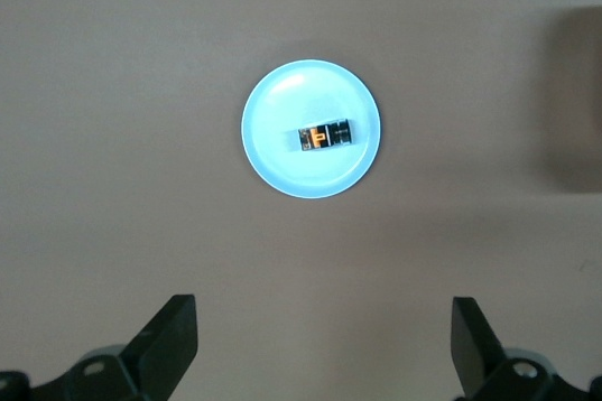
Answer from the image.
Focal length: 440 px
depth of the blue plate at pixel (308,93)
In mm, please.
That's 591 mm.
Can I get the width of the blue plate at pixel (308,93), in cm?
About 18.5 cm.
